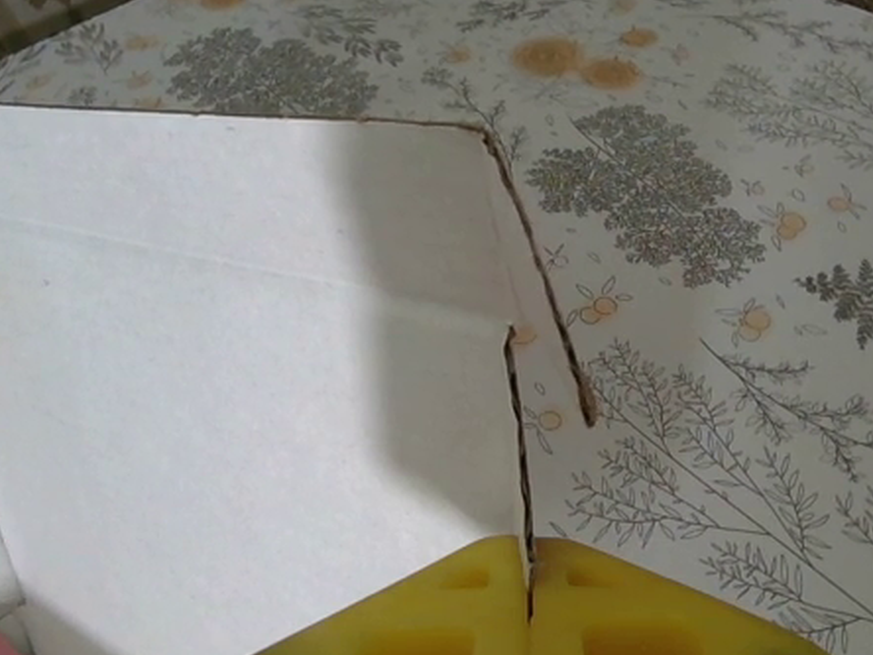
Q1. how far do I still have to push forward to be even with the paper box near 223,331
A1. about 1.7 in

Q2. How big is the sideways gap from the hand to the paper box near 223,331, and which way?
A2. left by 2.0 in

